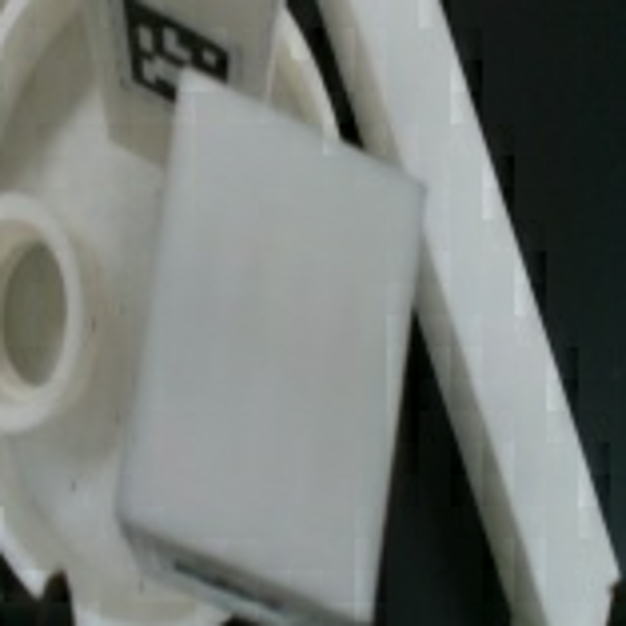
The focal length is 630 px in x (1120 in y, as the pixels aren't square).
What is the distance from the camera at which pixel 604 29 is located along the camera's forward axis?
0.197m

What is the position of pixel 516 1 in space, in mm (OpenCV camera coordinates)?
(62, -53, 194)

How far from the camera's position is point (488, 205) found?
0.529 ft

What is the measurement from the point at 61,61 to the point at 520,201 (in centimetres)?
13.6

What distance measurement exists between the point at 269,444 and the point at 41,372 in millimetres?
113

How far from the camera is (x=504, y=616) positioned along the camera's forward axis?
0.629 feet

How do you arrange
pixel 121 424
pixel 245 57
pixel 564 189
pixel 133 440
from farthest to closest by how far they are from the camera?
pixel 564 189
pixel 121 424
pixel 245 57
pixel 133 440

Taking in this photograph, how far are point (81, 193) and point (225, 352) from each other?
106mm

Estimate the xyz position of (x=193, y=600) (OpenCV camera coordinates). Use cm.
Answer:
(-3.0, 4.1, 16.0)

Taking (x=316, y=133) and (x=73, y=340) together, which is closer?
(x=316, y=133)

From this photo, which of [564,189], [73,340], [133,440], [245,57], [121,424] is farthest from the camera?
[564,189]

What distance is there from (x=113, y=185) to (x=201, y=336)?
0.334 ft

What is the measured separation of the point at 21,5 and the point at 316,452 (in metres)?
0.111

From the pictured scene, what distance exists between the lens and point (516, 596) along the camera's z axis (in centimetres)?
18.0

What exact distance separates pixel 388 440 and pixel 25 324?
12.6 centimetres

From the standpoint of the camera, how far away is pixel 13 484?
0.533 ft

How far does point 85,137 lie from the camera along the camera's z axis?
0.572ft

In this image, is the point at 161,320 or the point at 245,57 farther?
the point at 245,57

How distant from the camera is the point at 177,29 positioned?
11.7 centimetres

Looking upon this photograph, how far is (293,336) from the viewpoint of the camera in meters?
0.086

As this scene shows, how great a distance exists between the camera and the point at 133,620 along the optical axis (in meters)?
0.157

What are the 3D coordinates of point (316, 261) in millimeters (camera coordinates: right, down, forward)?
(1, -4, 87)
